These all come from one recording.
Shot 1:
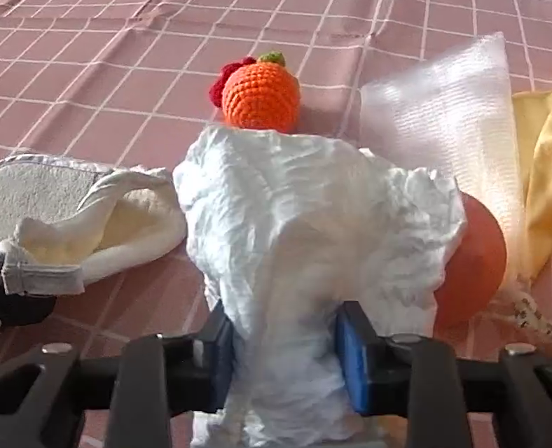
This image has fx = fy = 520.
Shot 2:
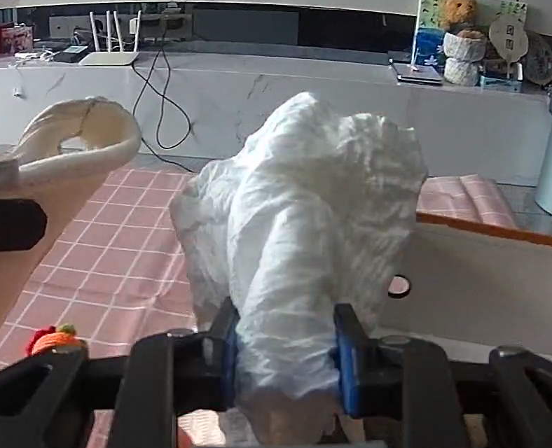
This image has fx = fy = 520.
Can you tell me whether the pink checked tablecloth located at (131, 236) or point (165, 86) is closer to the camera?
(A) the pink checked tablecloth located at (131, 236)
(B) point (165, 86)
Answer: (A) the pink checked tablecloth located at (131, 236)
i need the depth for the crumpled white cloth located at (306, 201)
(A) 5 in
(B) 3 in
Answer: (A) 5 in
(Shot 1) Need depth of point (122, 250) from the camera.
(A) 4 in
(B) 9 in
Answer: (B) 9 in
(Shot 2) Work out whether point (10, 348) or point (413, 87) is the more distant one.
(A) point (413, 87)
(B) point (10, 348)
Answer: (A) point (413, 87)
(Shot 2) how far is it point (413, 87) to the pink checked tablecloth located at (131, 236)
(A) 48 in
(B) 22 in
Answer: (A) 48 in
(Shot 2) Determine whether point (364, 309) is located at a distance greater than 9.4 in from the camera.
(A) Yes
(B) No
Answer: (B) No
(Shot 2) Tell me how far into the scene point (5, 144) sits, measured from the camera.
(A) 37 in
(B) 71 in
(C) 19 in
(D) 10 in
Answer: (B) 71 in
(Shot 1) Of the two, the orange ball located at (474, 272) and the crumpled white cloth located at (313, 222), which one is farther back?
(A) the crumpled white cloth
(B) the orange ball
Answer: (B) the orange ball
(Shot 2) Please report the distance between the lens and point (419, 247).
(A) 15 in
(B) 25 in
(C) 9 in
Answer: (A) 15 in
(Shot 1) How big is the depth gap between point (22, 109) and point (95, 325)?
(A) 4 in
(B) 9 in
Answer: (A) 4 in
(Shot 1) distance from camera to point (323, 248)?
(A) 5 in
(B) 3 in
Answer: (A) 5 in
